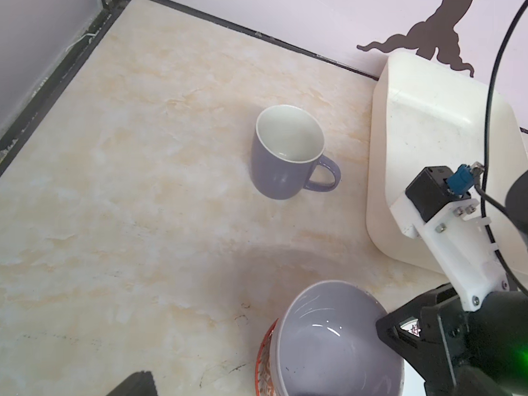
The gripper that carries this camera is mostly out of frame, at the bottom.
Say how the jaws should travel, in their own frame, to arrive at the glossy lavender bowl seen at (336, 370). Right by 36 mm, down by 169 mm, forward by 141 mm.
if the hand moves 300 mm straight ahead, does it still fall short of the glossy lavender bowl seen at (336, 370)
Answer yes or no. No.
